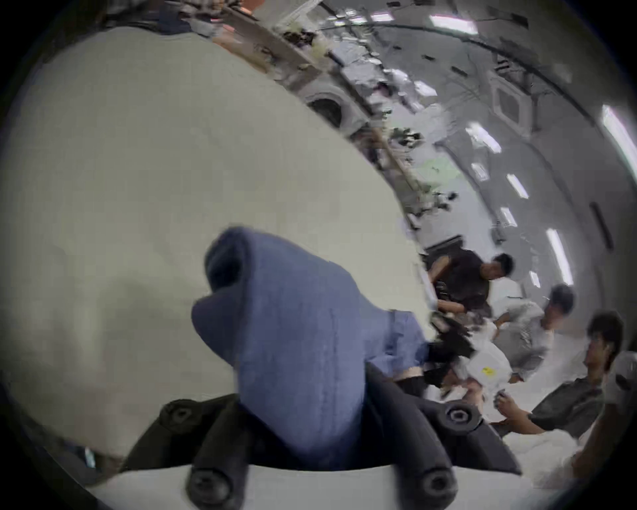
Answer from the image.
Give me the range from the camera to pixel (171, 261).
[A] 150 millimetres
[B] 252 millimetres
A
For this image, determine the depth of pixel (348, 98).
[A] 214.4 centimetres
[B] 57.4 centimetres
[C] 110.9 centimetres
C
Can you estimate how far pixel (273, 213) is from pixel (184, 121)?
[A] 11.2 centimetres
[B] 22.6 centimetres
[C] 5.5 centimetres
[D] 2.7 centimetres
B
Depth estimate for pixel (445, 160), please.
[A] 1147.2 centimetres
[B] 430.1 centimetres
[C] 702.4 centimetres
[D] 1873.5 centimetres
B
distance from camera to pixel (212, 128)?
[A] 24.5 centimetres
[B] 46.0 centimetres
A
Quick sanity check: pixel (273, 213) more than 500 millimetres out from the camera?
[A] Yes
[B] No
B
